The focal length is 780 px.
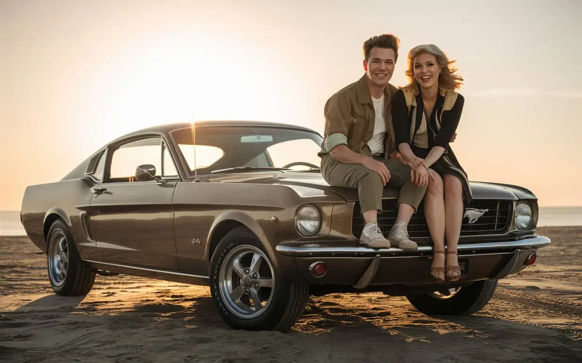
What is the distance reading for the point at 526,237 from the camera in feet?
19.4

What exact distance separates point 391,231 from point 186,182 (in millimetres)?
1833

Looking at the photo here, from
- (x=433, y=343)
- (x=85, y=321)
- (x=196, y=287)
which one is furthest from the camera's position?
(x=196, y=287)

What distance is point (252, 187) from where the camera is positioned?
5.46 m

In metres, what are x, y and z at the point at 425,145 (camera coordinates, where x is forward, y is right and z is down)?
(5.68, 0.98, -0.26)

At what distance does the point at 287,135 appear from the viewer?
7.10 metres

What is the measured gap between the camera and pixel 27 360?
15.5 ft

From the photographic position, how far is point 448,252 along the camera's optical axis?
5.29 meters

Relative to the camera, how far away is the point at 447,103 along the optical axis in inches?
224

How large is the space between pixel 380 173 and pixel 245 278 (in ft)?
4.04

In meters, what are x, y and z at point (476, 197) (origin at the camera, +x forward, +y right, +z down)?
(5.60, 1.34, 0.12)

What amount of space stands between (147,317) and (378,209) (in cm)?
239

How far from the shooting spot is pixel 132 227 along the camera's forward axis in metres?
6.74

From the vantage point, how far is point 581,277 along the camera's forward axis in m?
9.73

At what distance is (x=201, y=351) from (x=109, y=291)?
12.8ft

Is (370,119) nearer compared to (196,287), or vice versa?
(370,119)

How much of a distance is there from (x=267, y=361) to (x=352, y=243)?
100 centimetres

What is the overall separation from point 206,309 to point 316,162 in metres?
1.62

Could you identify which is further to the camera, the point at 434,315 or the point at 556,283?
the point at 556,283

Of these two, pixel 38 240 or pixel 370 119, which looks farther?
pixel 38 240

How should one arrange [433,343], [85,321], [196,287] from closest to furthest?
[433,343]
[85,321]
[196,287]

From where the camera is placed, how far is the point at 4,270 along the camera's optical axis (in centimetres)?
1082

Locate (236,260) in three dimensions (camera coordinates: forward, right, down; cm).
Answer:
(557, -39, 57)
